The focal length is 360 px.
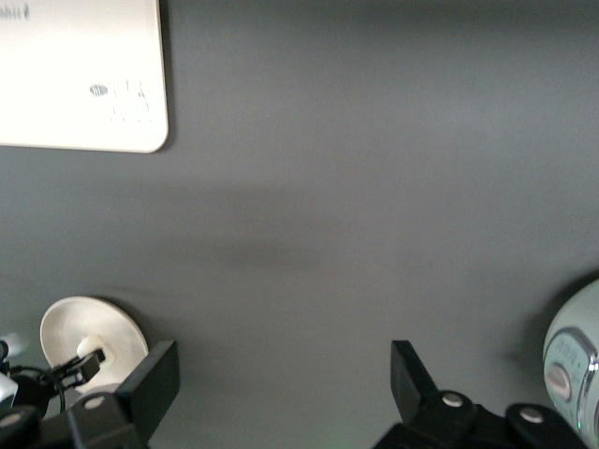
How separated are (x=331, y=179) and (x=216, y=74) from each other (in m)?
0.20

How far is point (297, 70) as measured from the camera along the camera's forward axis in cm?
44.9

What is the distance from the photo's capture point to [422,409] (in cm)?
10.6

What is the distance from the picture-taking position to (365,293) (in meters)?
0.52

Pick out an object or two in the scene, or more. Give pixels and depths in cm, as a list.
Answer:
- plate (70, 327): 62.4 cm
- tray (85, 76): 48.9 cm

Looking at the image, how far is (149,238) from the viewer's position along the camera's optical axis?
552 mm

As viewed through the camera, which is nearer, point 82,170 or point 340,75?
point 340,75

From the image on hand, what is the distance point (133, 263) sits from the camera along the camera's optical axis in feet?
1.87

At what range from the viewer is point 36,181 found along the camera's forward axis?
1.816ft

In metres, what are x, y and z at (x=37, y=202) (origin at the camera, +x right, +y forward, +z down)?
(-0.416, 0.564, -0.037)

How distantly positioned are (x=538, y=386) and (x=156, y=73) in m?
0.69

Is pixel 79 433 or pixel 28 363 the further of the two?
pixel 28 363

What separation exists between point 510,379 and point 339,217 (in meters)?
0.35

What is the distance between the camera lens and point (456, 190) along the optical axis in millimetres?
462

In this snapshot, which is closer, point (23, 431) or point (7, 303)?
point (23, 431)

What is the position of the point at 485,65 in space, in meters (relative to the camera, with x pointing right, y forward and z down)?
(0.212, 0.416, -0.186)

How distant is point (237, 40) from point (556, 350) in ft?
1.79

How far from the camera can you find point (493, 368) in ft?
1.73
